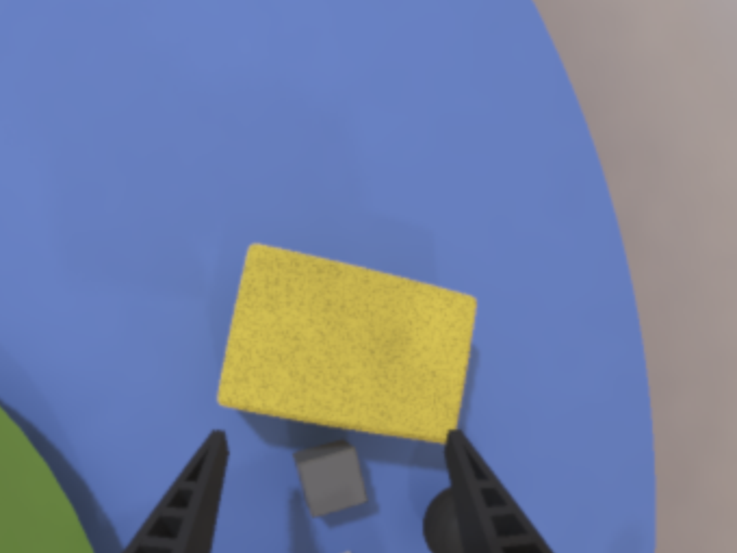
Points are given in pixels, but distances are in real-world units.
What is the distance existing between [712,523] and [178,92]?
0.680 m

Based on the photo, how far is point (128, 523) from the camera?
0.519 ft

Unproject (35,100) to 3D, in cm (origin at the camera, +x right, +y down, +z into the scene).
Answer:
(-16.7, -10.0, 18.2)

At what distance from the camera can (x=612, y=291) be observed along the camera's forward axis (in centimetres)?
24.7

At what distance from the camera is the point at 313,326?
0.521 feet

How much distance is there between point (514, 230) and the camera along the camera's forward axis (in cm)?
23.5

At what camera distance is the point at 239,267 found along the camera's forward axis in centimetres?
19.4

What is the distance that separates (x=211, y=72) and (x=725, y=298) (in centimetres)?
51.9

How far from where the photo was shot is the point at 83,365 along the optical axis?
167 mm

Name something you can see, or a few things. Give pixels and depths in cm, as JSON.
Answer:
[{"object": "block", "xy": [330, 478], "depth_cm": 16.4}, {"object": "sponge", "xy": [345, 345], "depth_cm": 16.0}]

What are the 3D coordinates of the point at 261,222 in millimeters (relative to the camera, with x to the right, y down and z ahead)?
(-47, -25, 200)

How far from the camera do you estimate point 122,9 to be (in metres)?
0.203

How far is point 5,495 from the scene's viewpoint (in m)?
0.138
